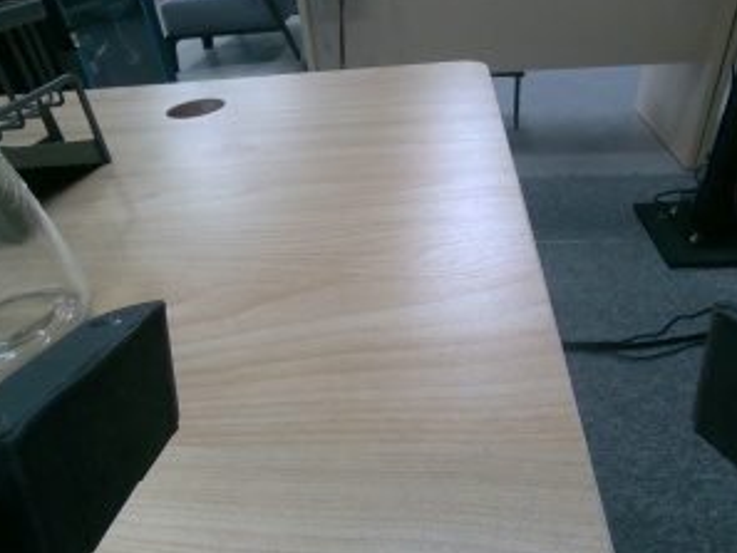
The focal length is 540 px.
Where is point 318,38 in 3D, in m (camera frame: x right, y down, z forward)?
(-0.140, -0.677, 1.543)

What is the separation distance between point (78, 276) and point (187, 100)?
0.303 meters

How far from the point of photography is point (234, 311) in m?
0.227

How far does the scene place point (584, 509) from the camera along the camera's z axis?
0.455 feet

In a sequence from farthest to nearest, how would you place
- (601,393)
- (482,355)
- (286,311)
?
(601,393), (286,311), (482,355)

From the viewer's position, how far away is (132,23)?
1746 millimetres

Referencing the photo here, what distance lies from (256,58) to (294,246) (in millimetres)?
3359

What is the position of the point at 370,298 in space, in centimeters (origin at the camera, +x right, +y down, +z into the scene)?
(0.1, 0.9, 22.3)

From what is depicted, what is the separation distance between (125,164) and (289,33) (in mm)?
3098

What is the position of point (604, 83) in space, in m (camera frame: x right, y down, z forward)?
(1.028, -0.844, 2.314)

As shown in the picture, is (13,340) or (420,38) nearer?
(13,340)

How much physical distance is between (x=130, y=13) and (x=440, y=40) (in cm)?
99.9

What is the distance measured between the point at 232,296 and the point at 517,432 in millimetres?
134

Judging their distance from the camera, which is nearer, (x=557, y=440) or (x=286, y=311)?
(x=557, y=440)

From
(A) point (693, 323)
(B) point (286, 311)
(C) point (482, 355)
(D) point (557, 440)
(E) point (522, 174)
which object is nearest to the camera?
(D) point (557, 440)

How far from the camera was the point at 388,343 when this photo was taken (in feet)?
0.656

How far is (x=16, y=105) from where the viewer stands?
11.69 inches

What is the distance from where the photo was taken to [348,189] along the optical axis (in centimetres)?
30.6

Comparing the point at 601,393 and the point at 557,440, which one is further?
the point at 601,393

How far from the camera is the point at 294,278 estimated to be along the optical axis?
24.1 cm

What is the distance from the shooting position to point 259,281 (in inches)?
9.55

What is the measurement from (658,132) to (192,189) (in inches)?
76.19

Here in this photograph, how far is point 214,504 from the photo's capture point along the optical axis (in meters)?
0.154
